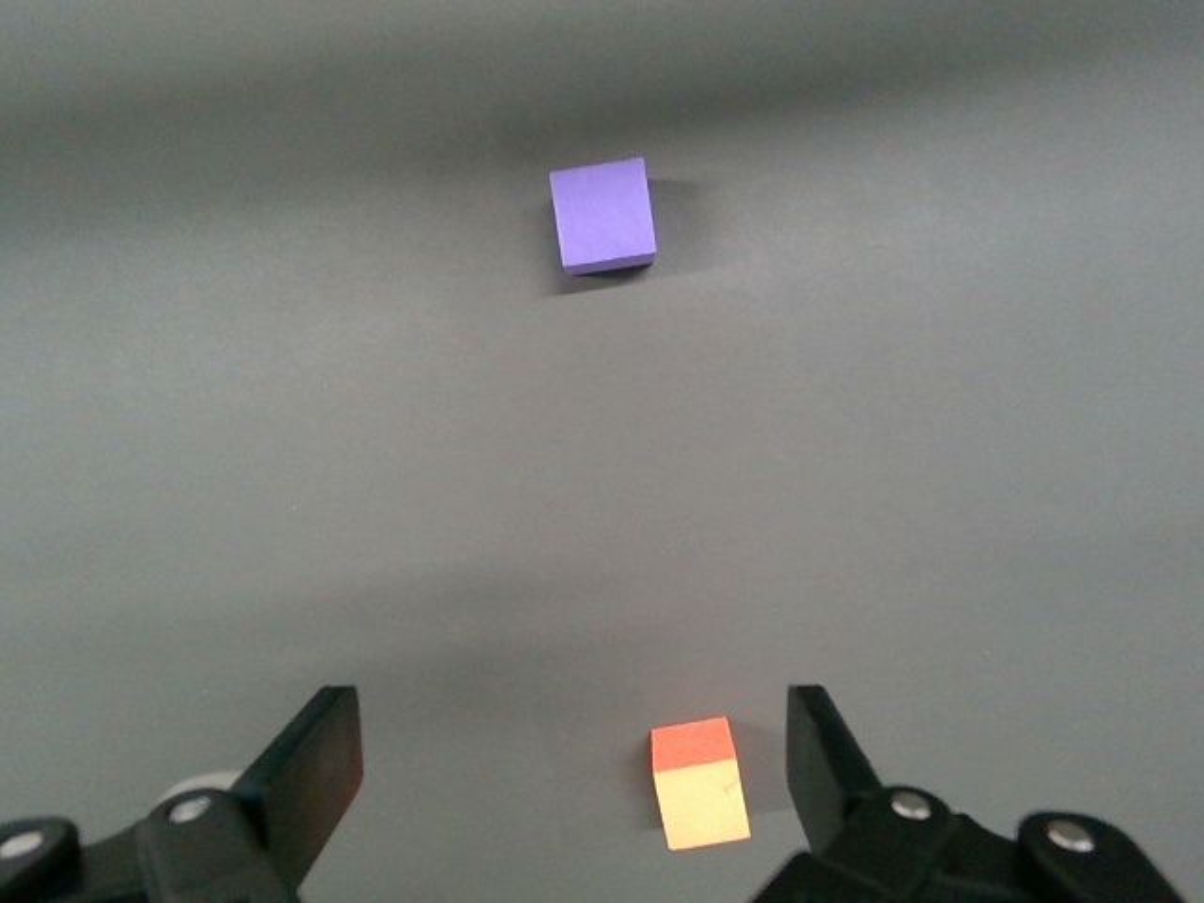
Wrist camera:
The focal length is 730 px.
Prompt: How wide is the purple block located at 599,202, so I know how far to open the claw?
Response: approximately 5.8 cm

